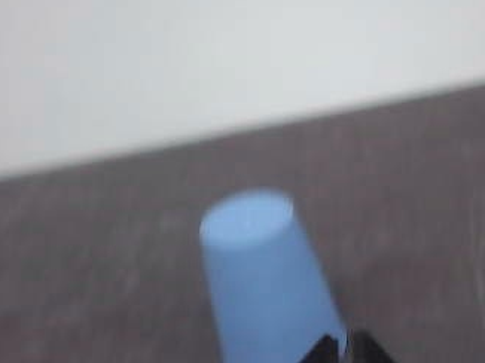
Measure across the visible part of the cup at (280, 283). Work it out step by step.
Physical size ≈ 6.8 cm
Endpoints: (213, 310), (319, 268)
Size in the image = √((319 - 213)² + (310 - 268)²) = 114 px
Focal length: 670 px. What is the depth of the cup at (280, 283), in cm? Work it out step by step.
Depth = focal length · physical size / size in the image = 670 · 6.8 / 114 = 40.0 cm
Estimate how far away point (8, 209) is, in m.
0.707
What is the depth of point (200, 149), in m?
0.755
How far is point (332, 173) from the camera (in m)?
0.655
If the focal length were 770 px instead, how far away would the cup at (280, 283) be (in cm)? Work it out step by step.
Depth = focal length · physical size / size in the image = 770 · 6.8 / 114 = 45.9 cm
